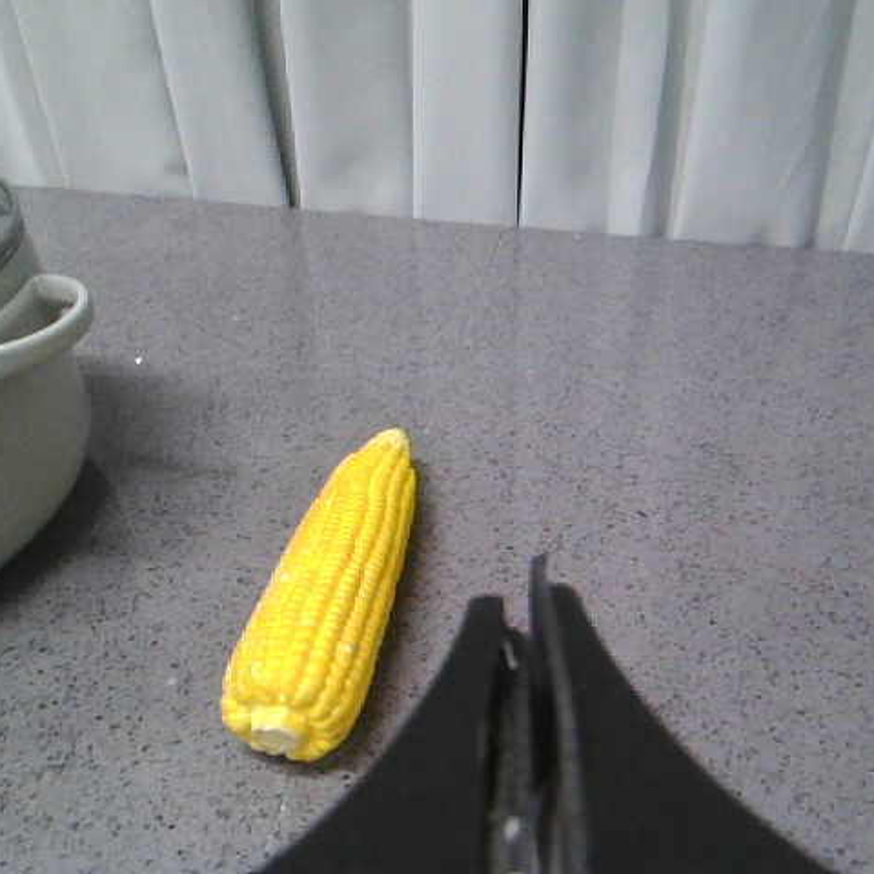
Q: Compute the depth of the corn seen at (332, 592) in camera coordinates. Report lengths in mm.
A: approx. 342mm
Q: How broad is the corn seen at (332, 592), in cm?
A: approx. 4.9cm
